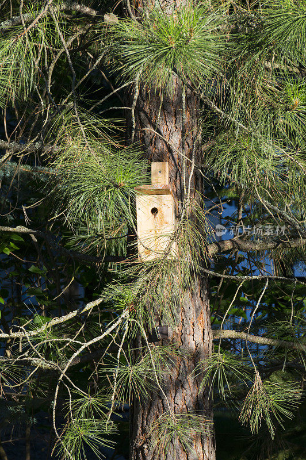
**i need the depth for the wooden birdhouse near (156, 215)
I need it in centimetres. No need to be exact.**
Around 277 centimetres

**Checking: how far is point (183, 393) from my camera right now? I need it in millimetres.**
Around 2944 millimetres

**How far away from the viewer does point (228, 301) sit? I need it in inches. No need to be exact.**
Around 163 inches

